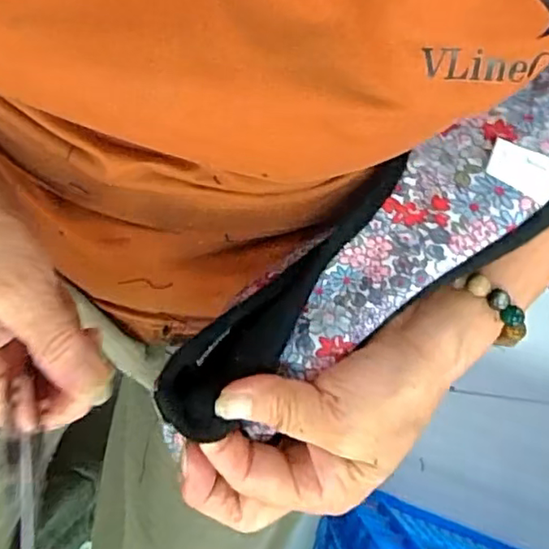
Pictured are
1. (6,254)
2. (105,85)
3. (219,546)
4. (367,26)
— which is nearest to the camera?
(367,26)

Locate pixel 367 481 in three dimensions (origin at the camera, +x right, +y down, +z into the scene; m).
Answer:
(0.036, 0.080, 0.255)

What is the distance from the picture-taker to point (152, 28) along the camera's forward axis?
0.187 meters

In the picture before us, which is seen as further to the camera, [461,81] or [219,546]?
[219,546]

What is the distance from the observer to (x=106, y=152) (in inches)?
9.27

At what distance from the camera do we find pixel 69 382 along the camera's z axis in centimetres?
24.5

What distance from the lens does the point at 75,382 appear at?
0.807 feet

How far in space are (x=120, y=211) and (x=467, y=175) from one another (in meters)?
0.167

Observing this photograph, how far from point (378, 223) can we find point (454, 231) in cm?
3.2

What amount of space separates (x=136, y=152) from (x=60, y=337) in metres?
0.082

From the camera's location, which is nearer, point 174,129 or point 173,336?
point 174,129

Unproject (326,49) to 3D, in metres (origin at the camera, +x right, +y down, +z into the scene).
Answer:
(0.017, -0.073, 0.178)

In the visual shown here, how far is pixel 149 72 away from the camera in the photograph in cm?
19.6

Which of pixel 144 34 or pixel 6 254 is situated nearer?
pixel 144 34

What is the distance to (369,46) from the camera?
0.175 m

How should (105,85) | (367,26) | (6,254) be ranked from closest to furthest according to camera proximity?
(367,26) → (105,85) → (6,254)

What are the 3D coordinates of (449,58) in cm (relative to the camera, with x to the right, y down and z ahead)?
(5.5, -6.9, 17.7)

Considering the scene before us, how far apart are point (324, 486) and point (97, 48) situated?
0.191m

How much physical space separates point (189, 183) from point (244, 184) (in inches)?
0.96

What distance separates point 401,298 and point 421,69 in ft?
0.355

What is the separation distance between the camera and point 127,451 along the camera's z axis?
0.436 m

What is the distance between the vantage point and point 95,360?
0.820 ft

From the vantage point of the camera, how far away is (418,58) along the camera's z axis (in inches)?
6.87
